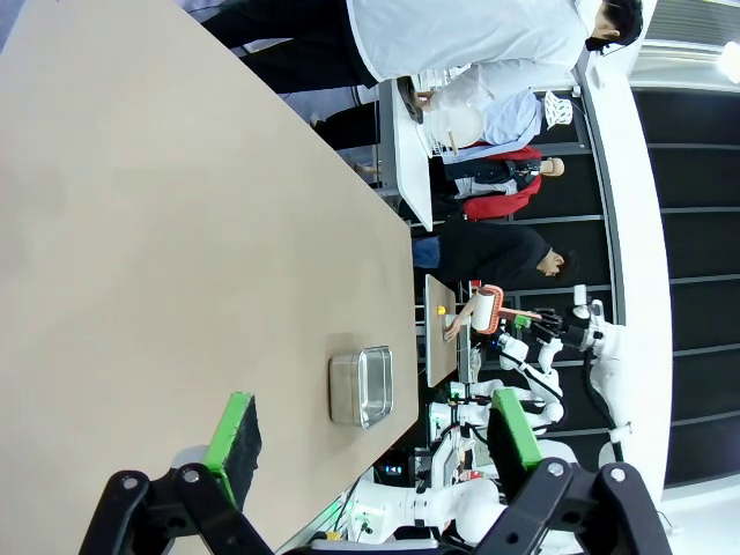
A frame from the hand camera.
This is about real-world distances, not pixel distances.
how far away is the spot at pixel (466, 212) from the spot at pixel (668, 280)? 2.6 m
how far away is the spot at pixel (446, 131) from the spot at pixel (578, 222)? 3.5 m
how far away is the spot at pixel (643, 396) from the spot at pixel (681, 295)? 1.2 m
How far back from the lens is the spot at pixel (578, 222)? 4.5 m
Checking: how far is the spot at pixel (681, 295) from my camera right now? 3.7 m
